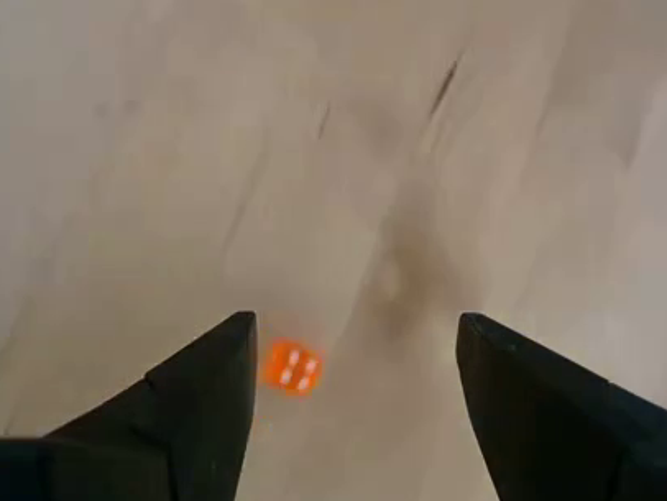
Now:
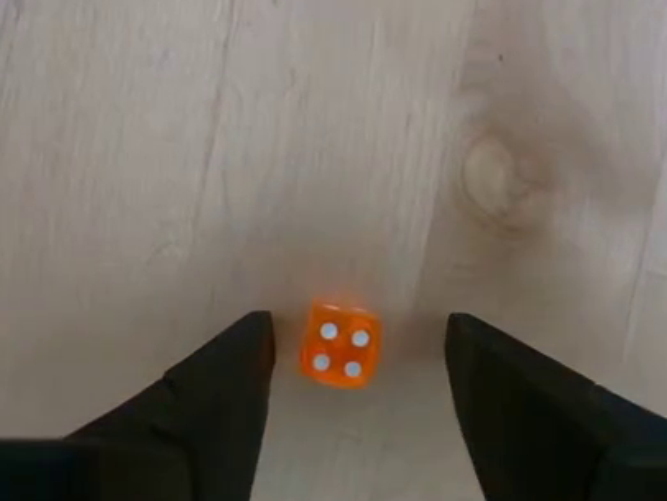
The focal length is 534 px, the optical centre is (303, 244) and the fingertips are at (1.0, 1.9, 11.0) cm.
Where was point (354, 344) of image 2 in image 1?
[307, 367]
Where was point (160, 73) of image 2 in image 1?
[211, 185]
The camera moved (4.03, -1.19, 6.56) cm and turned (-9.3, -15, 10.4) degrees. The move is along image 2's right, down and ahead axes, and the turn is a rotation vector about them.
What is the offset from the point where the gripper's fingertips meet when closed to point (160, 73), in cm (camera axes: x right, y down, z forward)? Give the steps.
Same point in image 1: (211, 185)
Lens distortion: small
Without the rotation = (211, 185) rotated by (9.3, 15, -10.4) degrees = (333, 102)
Parallax in x = 333 − 160 = 173 px
Pixels from centre = 333 − 303 = 30 px
Depth = (focal length × move right − pixels from centre × move ahead) / parallax = (534 × 4.03 − 30 × 6.56) / 173 = (2152.02 − 196.8) / 173 = 1955.22 / 173 = 11.3 cm
Right of the camera = (x − centre x) × depth / focal length = (160 − 303) × 11.3 / 534 = -3.0 cm
Down from the camera = (y − centre y) × depth / focal length = (73 − 244) × 11.3 / 534 = -3.6 cm
Offset = (right, down, depth) − fingertips = (-3.0, -3.6, 11.3) − (1.0, 1.9, 11.0) = (-4.0, -5.5, 0.3) cm
If I closed now, would that point be between the fingertips? no
